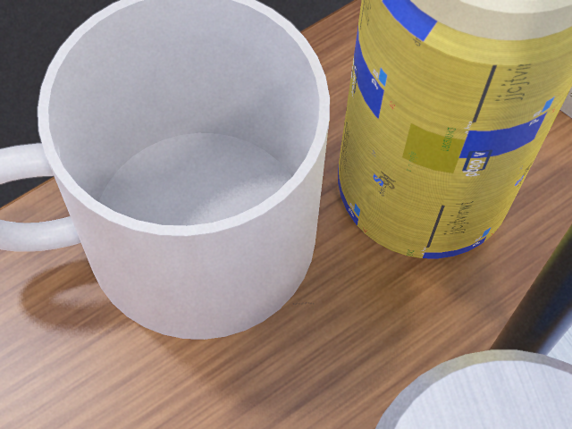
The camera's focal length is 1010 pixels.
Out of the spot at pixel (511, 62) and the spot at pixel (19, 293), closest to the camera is the spot at pixel (511, 62).
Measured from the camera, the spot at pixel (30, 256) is 37 cm away.
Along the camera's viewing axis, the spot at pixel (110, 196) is 38 cm out.
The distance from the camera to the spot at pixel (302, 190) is 29 cm.
